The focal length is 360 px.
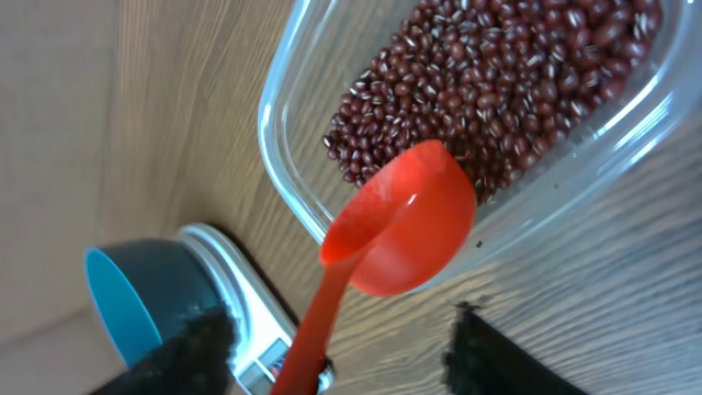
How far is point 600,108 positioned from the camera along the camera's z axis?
118 millimetres

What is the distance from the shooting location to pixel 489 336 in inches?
3.03

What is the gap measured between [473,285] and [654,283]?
3.30 inches

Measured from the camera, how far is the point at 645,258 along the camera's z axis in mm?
155

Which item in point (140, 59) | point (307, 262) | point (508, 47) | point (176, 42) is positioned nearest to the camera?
point (508, 47)

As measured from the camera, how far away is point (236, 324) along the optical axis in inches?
13.29

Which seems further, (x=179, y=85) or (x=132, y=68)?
(x=132, y=68)

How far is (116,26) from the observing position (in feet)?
1.26

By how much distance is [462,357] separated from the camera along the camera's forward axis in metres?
0.09

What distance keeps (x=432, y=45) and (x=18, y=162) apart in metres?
0.54

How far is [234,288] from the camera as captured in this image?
1.092 ft

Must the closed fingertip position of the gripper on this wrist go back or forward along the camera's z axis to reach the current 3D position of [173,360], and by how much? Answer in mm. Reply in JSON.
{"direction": "back", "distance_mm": 31}

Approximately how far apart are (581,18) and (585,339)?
15.4 cm

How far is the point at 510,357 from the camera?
0.223 ft

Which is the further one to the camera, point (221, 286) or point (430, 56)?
point (221, 286)

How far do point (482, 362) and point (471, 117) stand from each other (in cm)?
10.8

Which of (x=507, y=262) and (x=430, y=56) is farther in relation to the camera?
(x=507, y=262)

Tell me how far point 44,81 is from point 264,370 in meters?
0.40

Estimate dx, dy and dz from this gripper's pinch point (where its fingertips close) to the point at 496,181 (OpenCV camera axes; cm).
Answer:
(6.3, -4.1, 5.5)

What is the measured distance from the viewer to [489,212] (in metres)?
0.15

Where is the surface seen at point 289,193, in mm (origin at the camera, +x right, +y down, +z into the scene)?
(-29, -1, 174)

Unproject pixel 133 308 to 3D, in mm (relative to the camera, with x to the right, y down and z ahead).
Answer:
(-240, 126, 395)

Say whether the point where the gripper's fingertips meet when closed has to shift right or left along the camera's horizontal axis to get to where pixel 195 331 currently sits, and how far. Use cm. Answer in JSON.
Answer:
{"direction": "left", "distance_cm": 3.2}

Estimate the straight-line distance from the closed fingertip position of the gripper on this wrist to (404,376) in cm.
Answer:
20.9

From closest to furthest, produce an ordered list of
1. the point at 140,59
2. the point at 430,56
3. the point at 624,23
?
the point at 624,23, the point at 430,56, the point at 140,59

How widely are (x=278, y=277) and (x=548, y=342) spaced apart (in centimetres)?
22.6

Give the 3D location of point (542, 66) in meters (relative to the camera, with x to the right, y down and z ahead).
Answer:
(0.071, -0.048, 0.130)
